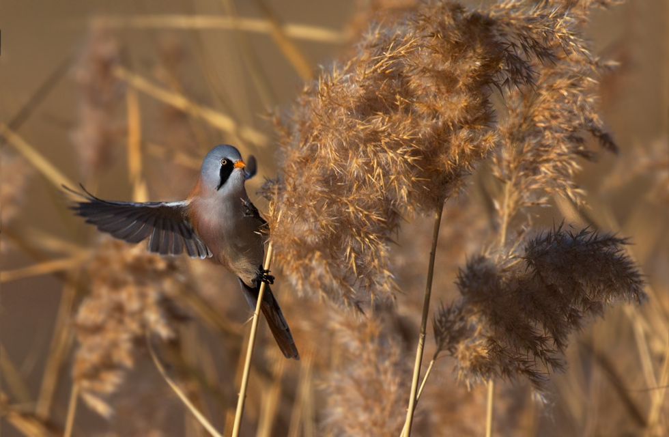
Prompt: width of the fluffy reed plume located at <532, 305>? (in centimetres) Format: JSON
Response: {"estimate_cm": 5.1}

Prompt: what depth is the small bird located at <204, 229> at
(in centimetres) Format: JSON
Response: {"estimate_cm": 33.1}

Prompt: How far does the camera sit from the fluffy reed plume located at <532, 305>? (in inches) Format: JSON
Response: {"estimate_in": 12.7}

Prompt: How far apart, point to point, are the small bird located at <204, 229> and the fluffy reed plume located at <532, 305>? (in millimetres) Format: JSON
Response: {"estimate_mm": 136}

